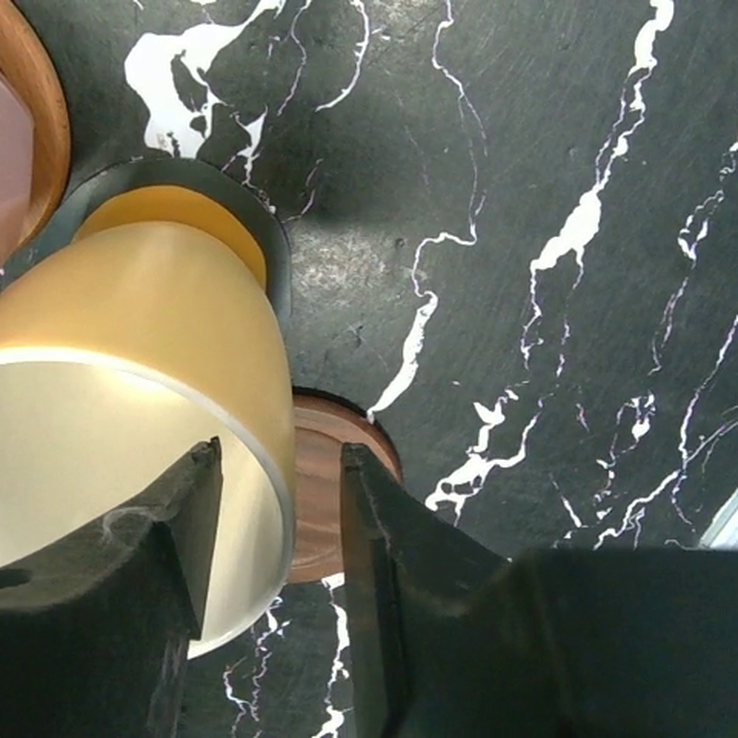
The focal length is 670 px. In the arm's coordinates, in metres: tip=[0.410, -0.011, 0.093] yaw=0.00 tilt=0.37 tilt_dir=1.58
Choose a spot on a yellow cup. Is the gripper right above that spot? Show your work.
Yellow cup: at (117, 362)
Going straight down, the gripper lands at: (276, 454)
Error right in the image ~ -0.024 m
Error up in the image ~ 0.037 m
Image right, in the arm's axes = (cos(yaw), sin(yaw)) = (cos(0.00), sin(0.00)) = (1.000, 0.000)
Image up, in the arm's axes = (-sin(yaw), cos(yaw)) = (0.000, 1.000)
Move = error right * image right + error up * image up = -0.024 * (1.000, 0.000) + 0.037 * (0.000, 1.000) = (-0.024, 0.037) m
Target = tip + move = (0.410, -0.011) + (-0.024, 0.037) = (0.386, 0.026) m
Distance to move = sqrt((-0.024)**2 + 0.037**2) = 0.044 m
Lined up (within 0.02 m)? 0.044 >= 0.02, so no
